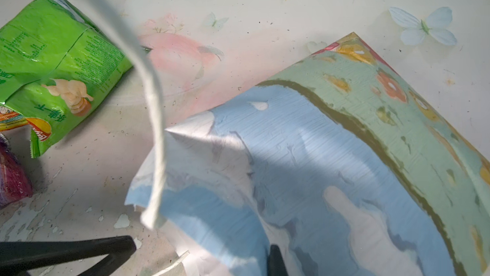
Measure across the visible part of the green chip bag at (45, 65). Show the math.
True size ≈ 15.0 cm
Edge pixels: (5, 106), (89, 22)
Size in the image = √((89 - 5)² + (106 - 22)²) = 119 px
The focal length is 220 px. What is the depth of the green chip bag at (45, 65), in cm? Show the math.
Distance from the camera = focal length · true size / size in the image = 220 · 15.0 / 119 = 27.7 cm
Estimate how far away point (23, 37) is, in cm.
28.7
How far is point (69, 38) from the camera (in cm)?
31.0
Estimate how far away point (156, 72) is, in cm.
39.3
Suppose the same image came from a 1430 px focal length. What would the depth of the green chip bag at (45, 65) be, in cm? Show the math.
Distance from the camera = focal length · true size / size in the image = 1430 · 15.0 / 119 = 180.3 cm
